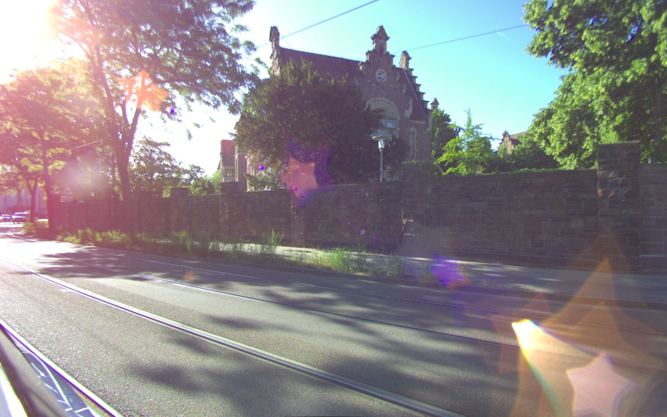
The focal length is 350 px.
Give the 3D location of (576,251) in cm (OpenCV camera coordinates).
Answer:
(573, 100, 800)

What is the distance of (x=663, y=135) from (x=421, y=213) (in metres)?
11.7

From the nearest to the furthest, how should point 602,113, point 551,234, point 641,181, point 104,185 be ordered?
1. point 641,181
2. point 551,234
3. point 602,113
4. point 104,185

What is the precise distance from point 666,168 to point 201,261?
471 inches

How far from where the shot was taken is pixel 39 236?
2422 centimetres

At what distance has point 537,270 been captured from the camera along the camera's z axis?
26.2 ft

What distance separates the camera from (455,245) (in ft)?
32.0

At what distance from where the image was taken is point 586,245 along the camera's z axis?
25.9 ft

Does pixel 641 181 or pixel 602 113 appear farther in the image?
pixel 602 113

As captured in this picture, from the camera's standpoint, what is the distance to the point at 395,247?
10824mm

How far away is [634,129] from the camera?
16.2 meters

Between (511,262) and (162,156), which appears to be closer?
(511,262)

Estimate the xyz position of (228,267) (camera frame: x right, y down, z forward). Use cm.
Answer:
(-291, 171, 1013)

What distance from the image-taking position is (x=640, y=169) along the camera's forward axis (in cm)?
724

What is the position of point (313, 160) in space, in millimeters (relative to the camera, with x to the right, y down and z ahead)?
(-901, -2802, 21451)

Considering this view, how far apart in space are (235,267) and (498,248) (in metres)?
7.27

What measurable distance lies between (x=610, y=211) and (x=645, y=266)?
1.24 metres

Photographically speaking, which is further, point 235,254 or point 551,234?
point 235,254

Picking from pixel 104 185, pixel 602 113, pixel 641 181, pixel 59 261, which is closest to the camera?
pixel 641 181

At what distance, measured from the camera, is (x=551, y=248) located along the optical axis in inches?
327

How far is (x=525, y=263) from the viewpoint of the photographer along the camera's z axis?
28.1 feet

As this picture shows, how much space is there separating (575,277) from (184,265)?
10242 millimetres

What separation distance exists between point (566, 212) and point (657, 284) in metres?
2.18
